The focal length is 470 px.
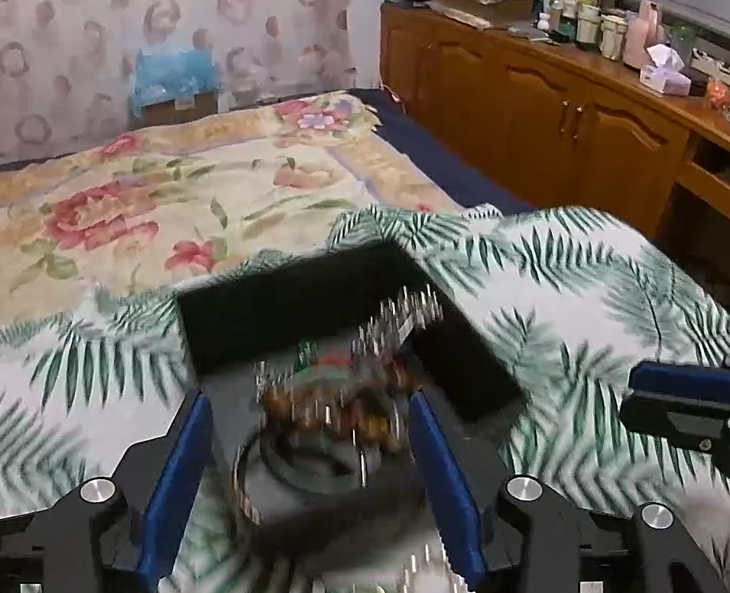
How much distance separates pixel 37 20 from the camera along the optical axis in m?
1.23

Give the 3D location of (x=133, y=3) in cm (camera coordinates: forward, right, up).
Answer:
(141.6, -87.9, 115.7)

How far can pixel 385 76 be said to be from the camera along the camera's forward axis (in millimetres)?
2111

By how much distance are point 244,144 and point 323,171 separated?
0.26 metres

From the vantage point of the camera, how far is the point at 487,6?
141.3cm

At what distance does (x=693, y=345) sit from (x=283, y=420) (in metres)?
0.30

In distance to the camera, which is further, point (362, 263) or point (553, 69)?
point (553, 69)

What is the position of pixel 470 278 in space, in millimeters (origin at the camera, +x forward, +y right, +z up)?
(334, 76, 13)

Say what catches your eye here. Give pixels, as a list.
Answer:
- dark bangle (306, 461)

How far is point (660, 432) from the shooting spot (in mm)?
147

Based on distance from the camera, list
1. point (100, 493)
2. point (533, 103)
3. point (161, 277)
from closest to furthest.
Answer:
1. point (100, 493)
2. point (161, 277)
3. point (533, 103)

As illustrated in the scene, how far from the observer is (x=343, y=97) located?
4.444ft

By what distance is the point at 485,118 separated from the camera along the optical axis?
163.0 centimetres

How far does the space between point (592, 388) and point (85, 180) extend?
3.803ft

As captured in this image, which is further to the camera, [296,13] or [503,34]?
[296,13]

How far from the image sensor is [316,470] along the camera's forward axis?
211mm

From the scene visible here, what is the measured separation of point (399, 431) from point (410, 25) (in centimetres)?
203.0

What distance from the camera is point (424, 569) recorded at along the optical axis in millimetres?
185
